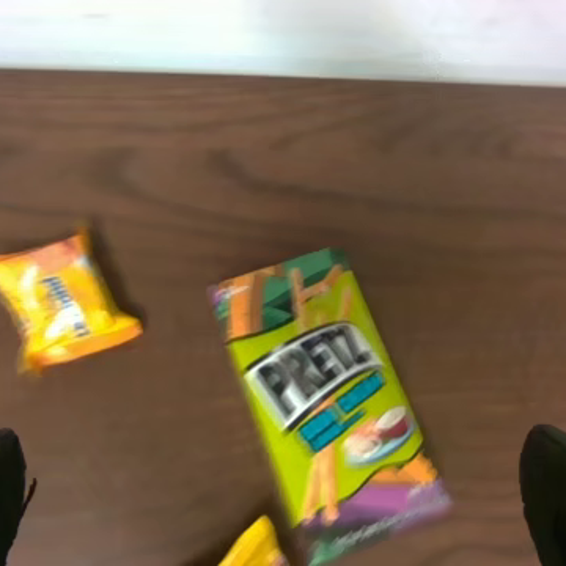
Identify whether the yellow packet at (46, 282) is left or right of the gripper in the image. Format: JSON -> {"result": "left"}
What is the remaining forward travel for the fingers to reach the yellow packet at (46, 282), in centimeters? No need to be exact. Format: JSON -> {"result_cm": 17}
